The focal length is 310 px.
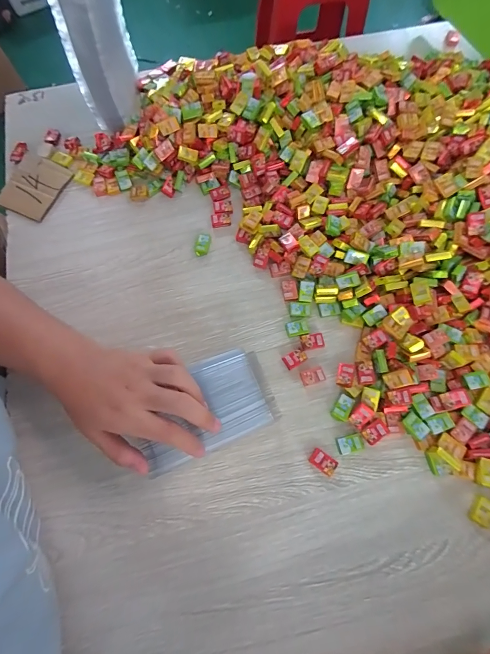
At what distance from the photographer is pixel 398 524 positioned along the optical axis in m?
0.329

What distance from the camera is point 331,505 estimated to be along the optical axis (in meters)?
0.331

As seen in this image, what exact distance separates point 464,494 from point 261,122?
0.504 metres

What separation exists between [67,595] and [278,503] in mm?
215

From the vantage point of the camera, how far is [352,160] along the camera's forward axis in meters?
0.420

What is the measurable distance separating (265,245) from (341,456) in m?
0.267

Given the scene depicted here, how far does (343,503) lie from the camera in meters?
0.331

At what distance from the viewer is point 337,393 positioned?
36.5 cm

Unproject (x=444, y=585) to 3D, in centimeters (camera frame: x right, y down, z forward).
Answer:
(19.2, 24.8, 31.8)

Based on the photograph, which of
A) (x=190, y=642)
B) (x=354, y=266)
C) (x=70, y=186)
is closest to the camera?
(x=190, y=642)

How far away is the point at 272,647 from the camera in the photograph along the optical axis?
0.968 ft

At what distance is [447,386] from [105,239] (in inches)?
18.07

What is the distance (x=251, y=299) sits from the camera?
40.0 cm

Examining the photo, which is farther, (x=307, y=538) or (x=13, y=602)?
(x=307, y=538)

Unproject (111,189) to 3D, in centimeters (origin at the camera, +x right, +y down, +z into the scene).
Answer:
(-19.2, -19.9, 43.8)

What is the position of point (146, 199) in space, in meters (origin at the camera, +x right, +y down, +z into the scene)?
(-0.142, -0.182, 0.437)

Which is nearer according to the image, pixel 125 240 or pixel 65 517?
pixel 65 517

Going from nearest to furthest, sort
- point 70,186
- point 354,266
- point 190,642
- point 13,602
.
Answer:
point 13,602, point 190,642, point 354,266, point 70,186

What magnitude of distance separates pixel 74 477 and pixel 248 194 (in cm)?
40.7

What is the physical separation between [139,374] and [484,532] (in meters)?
0.378

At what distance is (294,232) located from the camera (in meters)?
0.404

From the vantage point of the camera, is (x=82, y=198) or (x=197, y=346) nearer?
(x=197, y=346)

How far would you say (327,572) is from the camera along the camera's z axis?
31.3cm
